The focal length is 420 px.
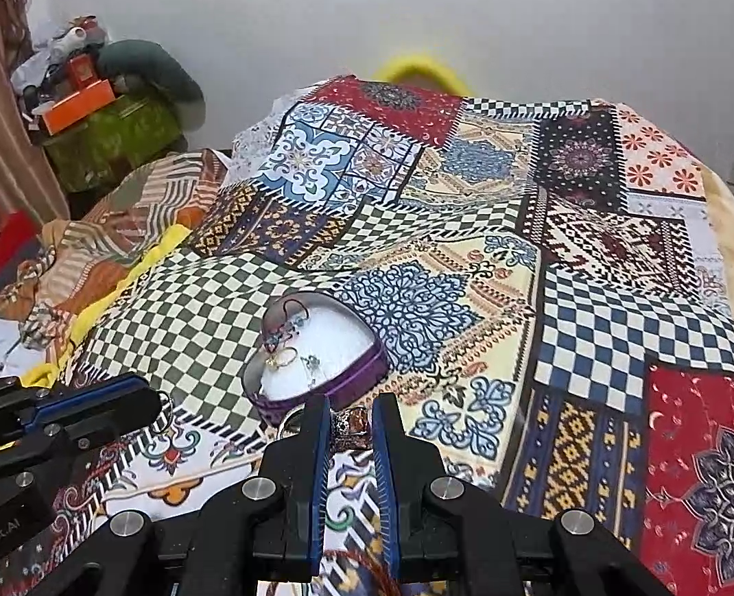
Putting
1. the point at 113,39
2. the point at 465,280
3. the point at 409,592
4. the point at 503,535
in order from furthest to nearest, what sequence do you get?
the point at 113,39 → the point at 465,280 → the point at 409,592 → the point at 503,535

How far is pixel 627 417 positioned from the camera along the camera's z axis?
0.230 m

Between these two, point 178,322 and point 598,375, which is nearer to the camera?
point 598,375

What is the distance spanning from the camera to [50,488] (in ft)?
0.317

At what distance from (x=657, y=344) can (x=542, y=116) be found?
531 mm

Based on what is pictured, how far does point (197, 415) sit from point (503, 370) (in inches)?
9.09

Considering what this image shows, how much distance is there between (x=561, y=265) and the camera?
0.355 m

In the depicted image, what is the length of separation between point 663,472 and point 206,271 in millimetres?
434

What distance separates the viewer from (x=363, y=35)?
1212 millimetres

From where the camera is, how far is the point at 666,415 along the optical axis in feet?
0.733

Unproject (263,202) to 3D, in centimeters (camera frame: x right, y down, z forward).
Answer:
(-13.4, -12.4, 52.9)

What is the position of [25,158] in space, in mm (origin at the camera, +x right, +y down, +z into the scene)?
(-1410, -595, 1269)

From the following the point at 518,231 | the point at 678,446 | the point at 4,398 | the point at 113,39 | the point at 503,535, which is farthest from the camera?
the point at 113,39

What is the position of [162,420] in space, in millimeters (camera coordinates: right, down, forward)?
(-164, 99, 303)

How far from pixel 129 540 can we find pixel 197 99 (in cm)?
183.6

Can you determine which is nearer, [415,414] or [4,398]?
[4,398]

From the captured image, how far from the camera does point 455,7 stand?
1066 millimetres

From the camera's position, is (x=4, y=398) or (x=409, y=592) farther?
(x=409, y=592)

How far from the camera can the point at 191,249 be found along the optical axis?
484 mm

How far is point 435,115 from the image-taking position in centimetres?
68.4

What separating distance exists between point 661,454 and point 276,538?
9.80 inches

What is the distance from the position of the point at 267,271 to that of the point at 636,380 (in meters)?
0.352

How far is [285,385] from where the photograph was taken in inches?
11.12
